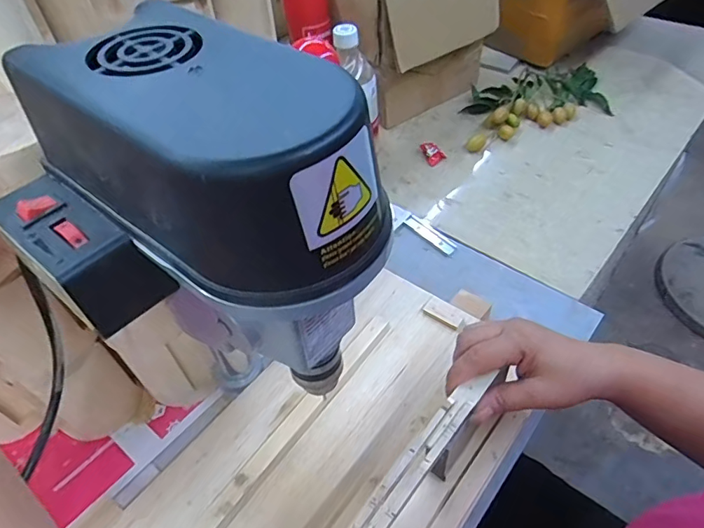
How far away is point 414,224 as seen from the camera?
631mm

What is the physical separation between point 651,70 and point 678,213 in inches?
42.55

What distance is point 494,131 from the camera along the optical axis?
741 mm

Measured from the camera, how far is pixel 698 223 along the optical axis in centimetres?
169.0

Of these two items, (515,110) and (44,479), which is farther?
(515,110)

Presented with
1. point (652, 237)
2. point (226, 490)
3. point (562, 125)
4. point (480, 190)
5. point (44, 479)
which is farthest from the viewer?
point (652, 237)

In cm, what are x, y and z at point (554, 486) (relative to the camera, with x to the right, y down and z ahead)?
(23.8, 26.1, 56.4)

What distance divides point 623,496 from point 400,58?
1014 millimetres

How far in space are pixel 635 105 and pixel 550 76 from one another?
14.3 cm

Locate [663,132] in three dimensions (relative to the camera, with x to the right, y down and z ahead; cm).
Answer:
(48.0, -20.3, 73.3)

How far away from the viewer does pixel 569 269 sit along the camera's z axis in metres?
0.570

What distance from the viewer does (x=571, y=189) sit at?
663 mm

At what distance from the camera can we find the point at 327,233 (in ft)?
0.573

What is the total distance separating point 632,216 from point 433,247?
0.870 ft

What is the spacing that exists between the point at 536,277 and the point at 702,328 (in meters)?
1.055

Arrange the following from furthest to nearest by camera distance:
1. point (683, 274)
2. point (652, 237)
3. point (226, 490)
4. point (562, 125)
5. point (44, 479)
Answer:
point (652, 237) > point (683, 274) > point (562, 125) > point (44, 479) > point (226, 490)

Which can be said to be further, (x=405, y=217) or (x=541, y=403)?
(x=405, y=217)

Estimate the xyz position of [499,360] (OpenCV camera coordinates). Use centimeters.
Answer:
(10.6, 6.9, 34.6)

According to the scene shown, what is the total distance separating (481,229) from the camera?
0.616 metres

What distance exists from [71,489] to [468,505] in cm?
33.4

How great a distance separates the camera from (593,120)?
0.754m

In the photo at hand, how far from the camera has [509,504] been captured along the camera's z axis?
1.917 ft

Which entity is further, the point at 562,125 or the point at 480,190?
the point at 562,125
